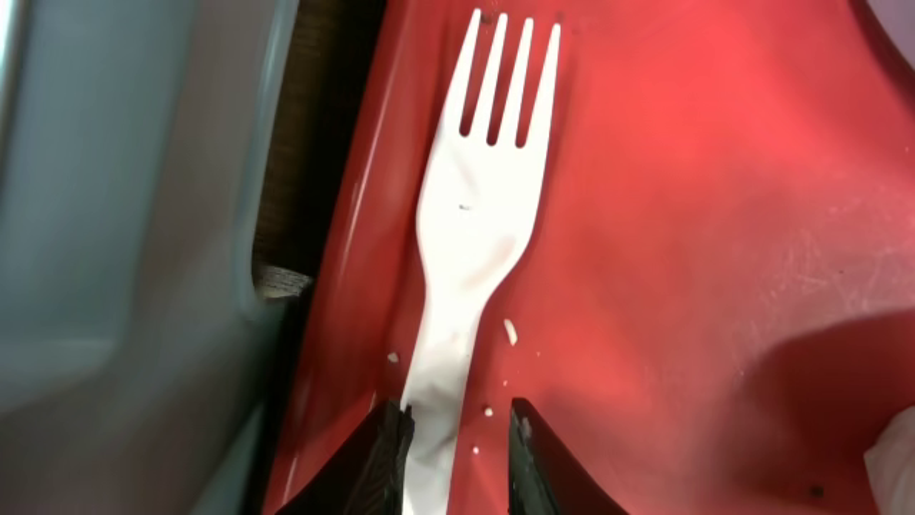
- TCP move to the grey rack at pixel [129, 215] (L/R, U/D, F/B): Left: 1.6 in / up: 2.0 in / back: 0.6 in.
- end effector to the red tray at pixel [686, 215] axial: 1.1 in.
- fingers-to-red tray at pixel [686, 215] vertical offset, gripper frame: Up: 1.4 in.
- lateral correction for the red tray at pixel [686, 215]: Right.
